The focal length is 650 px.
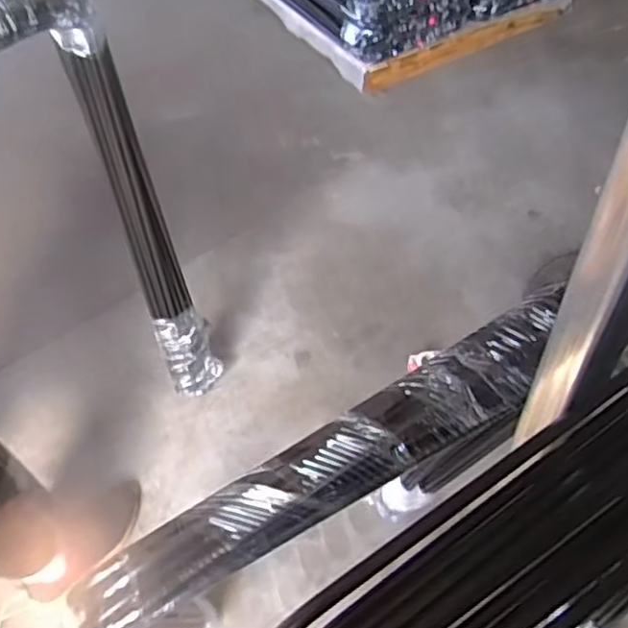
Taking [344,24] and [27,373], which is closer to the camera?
[27,373]

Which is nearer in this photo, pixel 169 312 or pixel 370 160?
pixel 169 312

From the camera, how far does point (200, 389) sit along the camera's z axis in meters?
1.54

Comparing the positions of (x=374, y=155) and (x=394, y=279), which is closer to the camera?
(x=394, y=279)

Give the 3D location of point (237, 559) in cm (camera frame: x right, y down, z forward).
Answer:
(-4.6, 15.0, 41.5)

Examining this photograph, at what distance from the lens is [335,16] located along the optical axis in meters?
2.22

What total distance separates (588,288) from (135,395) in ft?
4.49

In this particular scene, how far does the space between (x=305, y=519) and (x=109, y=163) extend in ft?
2.44

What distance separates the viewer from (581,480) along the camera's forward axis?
17.42 inches

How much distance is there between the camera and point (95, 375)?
159.9 centimetres

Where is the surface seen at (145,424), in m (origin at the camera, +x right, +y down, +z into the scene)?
(-0.390, 0.255, 1.562)

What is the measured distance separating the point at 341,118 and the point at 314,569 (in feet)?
4.64

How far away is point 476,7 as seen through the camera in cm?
234.3

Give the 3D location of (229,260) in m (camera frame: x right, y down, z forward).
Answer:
(-0.222, -0.144, 1.733)

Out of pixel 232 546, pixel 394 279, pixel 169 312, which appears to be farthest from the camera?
pixel 394 279

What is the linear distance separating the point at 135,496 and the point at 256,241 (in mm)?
766

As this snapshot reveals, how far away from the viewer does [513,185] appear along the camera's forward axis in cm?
198.1

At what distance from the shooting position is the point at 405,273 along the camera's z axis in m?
1.77

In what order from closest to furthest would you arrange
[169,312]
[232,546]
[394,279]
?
[232,546]
[169,312]
[394,279]

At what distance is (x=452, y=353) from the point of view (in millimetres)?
491

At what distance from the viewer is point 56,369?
1599 mm

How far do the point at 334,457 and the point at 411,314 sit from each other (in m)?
1.26

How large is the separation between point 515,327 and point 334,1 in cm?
201.6
